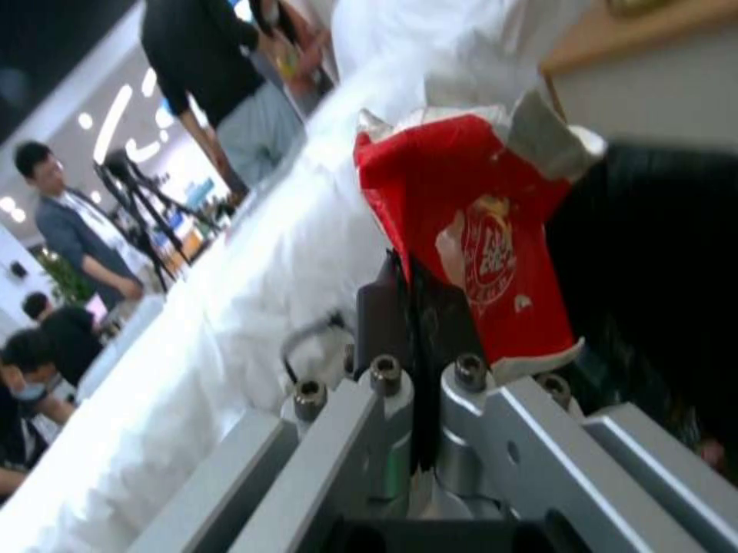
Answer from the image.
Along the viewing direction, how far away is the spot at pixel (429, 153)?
~12.6 cm
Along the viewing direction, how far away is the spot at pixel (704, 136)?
~46.8 cm
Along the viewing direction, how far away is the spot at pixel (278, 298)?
~63.4 cm
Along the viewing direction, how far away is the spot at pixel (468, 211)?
~14.0 cm
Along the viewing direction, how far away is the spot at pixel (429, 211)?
~13.4 cm
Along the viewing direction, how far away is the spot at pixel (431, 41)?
~70.7 cm
